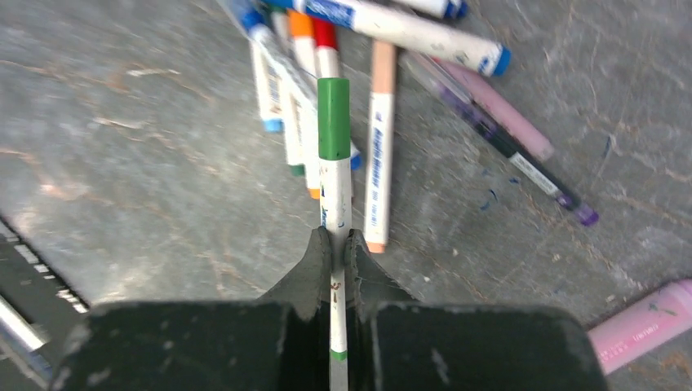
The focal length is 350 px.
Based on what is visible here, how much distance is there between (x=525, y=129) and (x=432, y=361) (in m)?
0.197

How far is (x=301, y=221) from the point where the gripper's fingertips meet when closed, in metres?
0.079

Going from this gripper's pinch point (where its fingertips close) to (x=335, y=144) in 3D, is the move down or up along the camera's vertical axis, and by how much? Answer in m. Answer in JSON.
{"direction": "up", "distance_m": 0.036}

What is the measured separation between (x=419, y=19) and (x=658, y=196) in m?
0.164

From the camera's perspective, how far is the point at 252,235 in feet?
0.755

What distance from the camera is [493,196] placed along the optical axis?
0.206 m

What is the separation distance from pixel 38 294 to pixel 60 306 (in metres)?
0.019

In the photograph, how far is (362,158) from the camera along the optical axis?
8.12 inches

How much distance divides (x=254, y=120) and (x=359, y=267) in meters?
0.151

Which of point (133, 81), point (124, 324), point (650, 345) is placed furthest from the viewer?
point (133, 81)

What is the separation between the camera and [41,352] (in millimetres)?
266

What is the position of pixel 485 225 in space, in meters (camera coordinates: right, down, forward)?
(0.084, 0.017, 0.209)

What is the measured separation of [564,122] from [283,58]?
0.161 m

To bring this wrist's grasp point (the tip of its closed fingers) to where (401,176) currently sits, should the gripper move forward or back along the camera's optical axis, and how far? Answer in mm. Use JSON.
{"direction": "forward", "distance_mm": 62}

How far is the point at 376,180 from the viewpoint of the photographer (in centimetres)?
20.3

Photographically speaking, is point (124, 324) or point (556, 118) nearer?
point (124, 324)

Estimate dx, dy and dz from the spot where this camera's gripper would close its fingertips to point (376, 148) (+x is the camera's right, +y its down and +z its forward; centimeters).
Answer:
(2.0, -4.4, 5.1)

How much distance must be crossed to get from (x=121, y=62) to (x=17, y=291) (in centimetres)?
19.1

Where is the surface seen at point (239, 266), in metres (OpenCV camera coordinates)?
(-0.070, 0.047, 0.235)

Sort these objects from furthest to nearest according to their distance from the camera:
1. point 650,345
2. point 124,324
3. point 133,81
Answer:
point 133,81 > point 650,345 > point 124,324

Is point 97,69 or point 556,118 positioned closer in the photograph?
point 556,118

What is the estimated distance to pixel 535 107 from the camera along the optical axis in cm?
19.7

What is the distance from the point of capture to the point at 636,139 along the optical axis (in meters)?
0.192

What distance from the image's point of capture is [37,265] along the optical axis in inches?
10.12

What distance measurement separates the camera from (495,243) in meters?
0.210

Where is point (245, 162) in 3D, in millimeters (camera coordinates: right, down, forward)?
(-63, -22, 224)

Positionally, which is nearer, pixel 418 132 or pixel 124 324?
pixel 124 324
